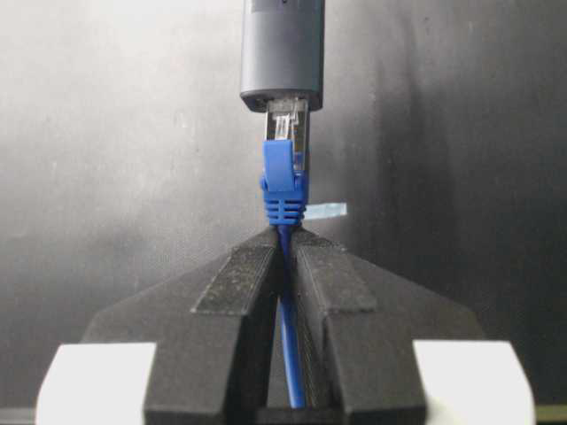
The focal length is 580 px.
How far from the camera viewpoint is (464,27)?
23.8cm

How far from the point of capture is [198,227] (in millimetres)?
233

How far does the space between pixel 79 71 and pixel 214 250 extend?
11.1 cm

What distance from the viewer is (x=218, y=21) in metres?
0.264

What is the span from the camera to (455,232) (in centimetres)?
21.7

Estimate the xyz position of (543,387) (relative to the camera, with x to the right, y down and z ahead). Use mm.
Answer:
(90, 57, 196)

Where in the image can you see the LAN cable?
(286, 355)

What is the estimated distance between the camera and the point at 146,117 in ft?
0.830

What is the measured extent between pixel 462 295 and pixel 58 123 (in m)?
0.186

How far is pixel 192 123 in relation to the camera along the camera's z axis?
0.249 m

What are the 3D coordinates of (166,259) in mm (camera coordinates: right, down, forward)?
(-46, 16, 231)

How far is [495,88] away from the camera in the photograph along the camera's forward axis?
232 mm

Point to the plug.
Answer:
[290, 123]

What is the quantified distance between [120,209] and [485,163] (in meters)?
0.148

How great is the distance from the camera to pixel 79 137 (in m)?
0.254

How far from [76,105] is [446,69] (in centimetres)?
16.3
